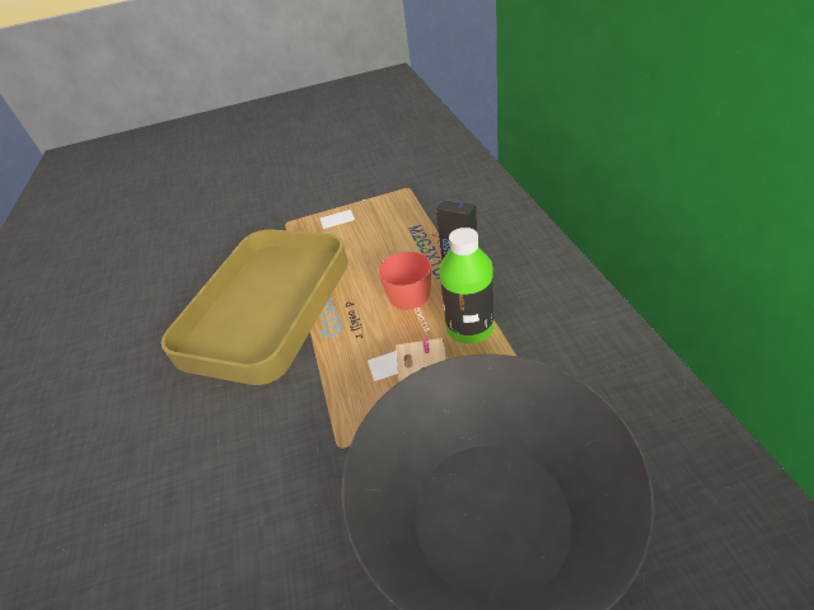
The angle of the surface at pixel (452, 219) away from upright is 0 deg.
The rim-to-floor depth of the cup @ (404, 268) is 0.045m.
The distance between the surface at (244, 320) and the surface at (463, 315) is 0.302m.
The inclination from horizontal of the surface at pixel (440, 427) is 58 deg.
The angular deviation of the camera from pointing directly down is 46 deg.
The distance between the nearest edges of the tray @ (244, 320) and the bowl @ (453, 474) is 0.182m.
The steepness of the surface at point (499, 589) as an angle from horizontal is 0 deg.
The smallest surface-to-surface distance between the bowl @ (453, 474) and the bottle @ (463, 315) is 0.089m.
